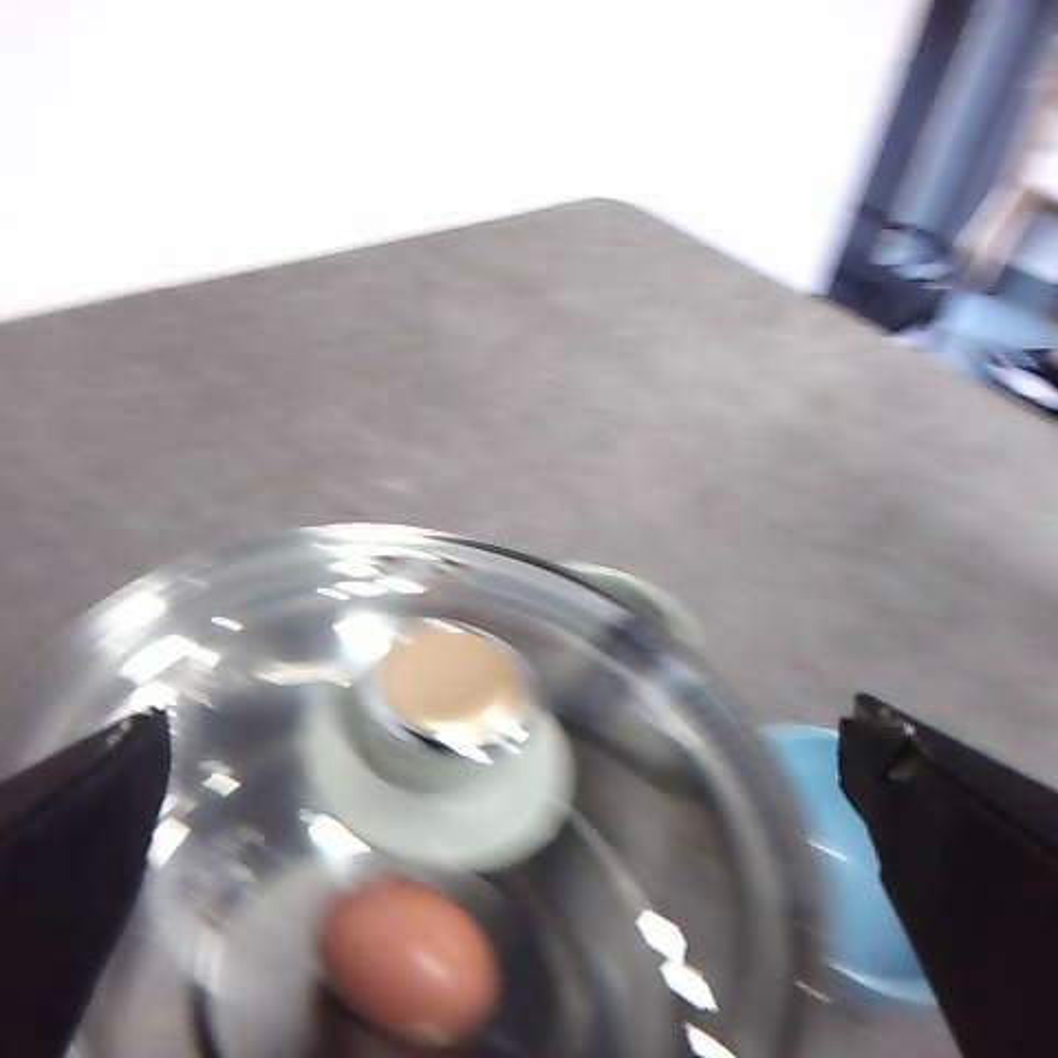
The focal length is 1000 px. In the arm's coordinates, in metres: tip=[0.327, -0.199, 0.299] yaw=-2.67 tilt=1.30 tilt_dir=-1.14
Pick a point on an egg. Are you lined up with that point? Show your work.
Egg: at (413, 962)
Spot straight below the gripper: below the picture
Offset right in the picture ≈ -0.001 m
Offset up in the picture ≈ 0.082 m
Picture right, in the arm's axes = (cos(yaw), sin(yaw)) = (cos(-2.67), sin(-2.67)) = (-0.891, -0.454)
Picture up, in the arm's axes = (-sin(yaw), cos(yaw)) = (0.454, -0.891)
Move = offset right × picture right + offset up × picture up = -0.001 × (-0.891, -0.454) + 0.082 × (0.454, -0.891) = (0.038, -0.073) m
New position = tip + move = (0.327, -0.199) + (0.038, -0.073) = (0.365, -0.272) m
Distance to move = √(0.038² + (-0.073)²) = 0.082 m
Lined up (within 0.02 m)? 0.082 ≥ 0.02, so no
